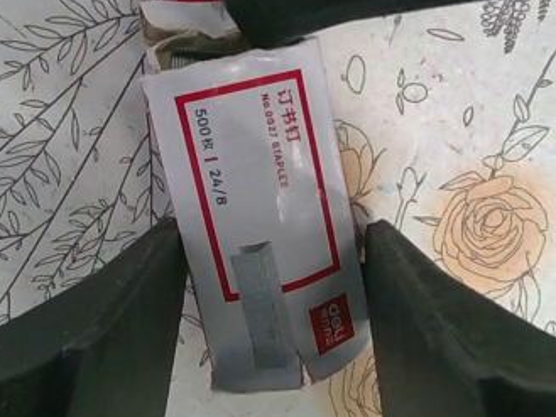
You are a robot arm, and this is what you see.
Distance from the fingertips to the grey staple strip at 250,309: 2.2 centimeters.
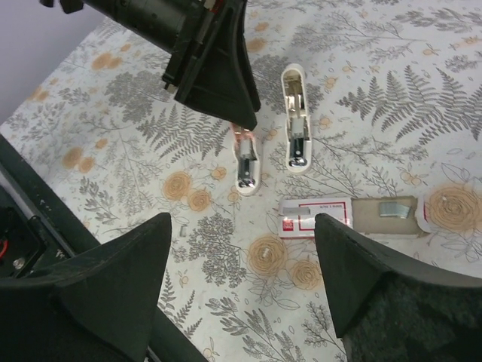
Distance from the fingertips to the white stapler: 20.3 centimeters.
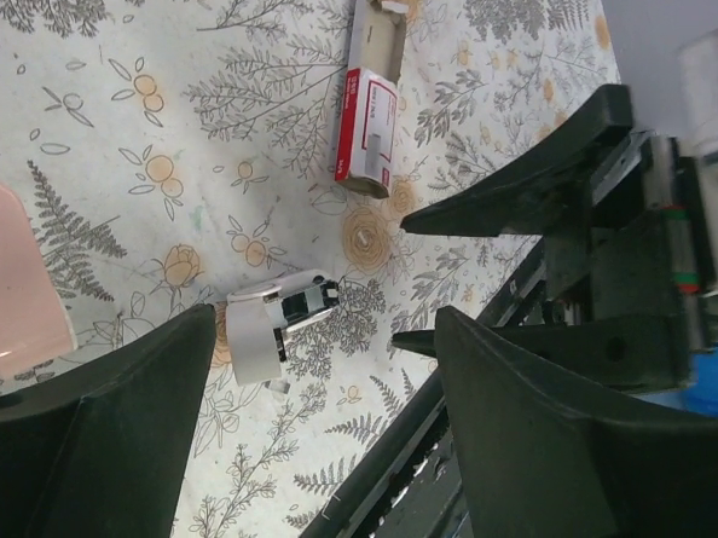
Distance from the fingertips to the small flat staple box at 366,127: 15.0 centimeters.
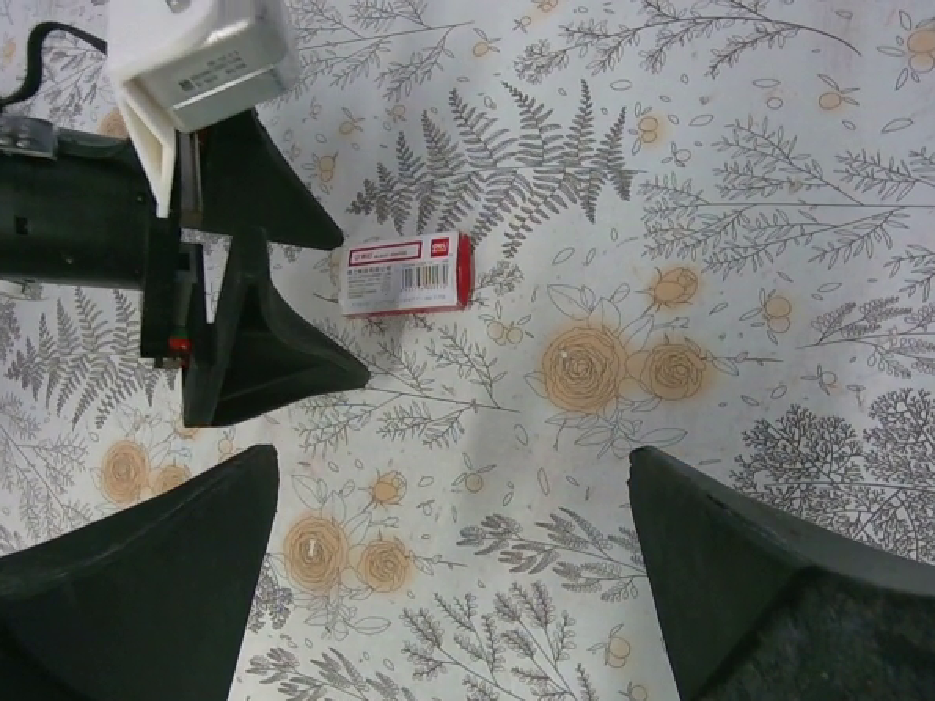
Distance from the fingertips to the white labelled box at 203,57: 12.9 centimeters.
